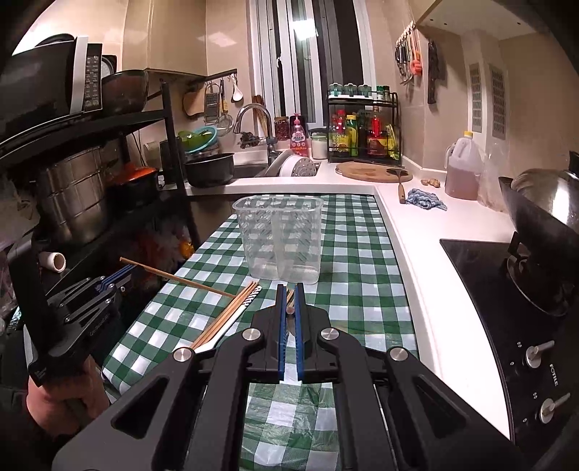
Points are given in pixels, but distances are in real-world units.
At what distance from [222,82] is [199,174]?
33.20 inches

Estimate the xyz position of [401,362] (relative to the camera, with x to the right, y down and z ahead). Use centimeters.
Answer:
(3.9, 4.3, 6.0)

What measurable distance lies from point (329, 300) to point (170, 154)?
86.7cm

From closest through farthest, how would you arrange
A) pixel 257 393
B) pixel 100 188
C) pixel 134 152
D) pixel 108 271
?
pixel 257 393 → pixel 100 188 → pixel 108 271 → pixel 134 152

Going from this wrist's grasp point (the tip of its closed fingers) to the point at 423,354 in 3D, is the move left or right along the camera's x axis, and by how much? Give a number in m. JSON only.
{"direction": "right", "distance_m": 0.172}

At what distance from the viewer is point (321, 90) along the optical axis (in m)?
1.162

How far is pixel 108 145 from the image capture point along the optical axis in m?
0.753

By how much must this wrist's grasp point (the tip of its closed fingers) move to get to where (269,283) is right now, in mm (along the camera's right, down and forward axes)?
(-39, 53, 295)

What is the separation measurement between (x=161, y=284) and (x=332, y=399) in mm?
928

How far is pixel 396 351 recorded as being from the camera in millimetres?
66

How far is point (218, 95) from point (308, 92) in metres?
0.587

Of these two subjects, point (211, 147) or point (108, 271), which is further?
point (211, 147)

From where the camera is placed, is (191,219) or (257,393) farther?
(191,219)

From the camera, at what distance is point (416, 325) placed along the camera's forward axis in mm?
267

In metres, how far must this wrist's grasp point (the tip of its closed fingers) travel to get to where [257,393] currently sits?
0.196

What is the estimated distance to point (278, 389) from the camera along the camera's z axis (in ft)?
0.771

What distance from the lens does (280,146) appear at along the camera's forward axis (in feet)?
4.162

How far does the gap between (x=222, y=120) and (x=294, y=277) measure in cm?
130.0

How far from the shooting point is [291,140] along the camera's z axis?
1213 mm

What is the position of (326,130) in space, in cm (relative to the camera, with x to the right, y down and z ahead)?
(22.9, -65.0, 124.0)

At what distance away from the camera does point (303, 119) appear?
1.200 m

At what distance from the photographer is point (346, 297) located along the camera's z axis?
0.371 meters

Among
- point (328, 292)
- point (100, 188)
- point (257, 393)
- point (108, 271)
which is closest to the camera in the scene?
point (257, 393)

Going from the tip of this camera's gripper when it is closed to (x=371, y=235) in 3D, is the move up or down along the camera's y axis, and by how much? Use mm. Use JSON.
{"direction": "up", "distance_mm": 41}

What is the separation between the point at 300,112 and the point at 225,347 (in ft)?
4.856

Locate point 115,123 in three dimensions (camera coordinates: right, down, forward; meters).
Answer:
(-0.562, -0.367, 0.481)
